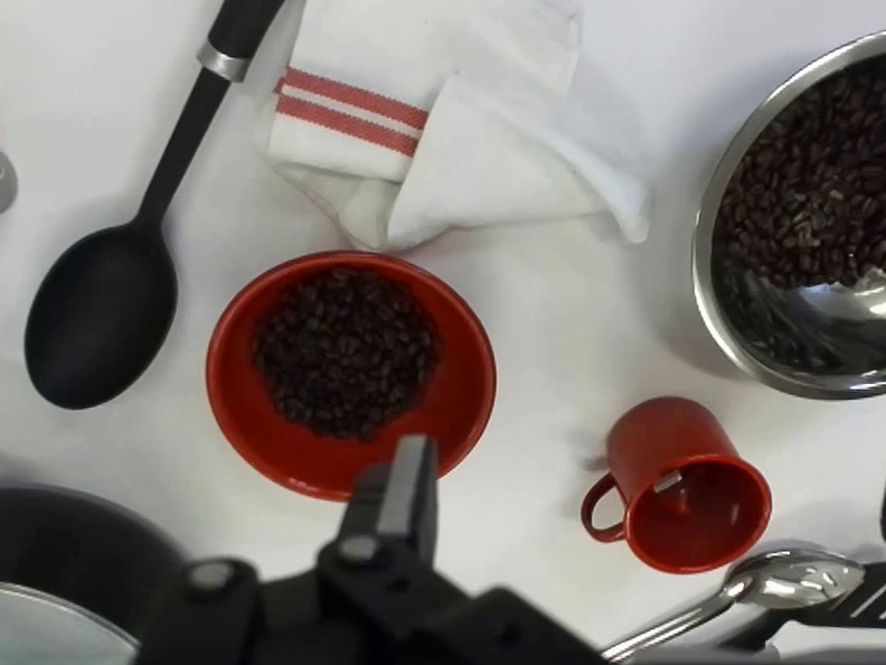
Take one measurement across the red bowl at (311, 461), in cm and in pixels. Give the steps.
Real size ≈ 16.1 cm
Edges: (211, 406), (487, 336)
Apparent size = √((487 - 211)² + (406 - 336)²) = 285 px
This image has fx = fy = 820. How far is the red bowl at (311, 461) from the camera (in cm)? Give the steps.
Depth = focal length × real size / apparent size = 820 × 16.1 / 285 = 46.3 cm
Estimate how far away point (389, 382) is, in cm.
51.1
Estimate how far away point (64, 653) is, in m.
0.540
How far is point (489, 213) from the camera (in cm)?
44.0
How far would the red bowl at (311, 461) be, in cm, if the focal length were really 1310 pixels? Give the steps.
Depth = focal length × real size / apparent size = 1310 × 16.1 / 285 = 74.0 cm
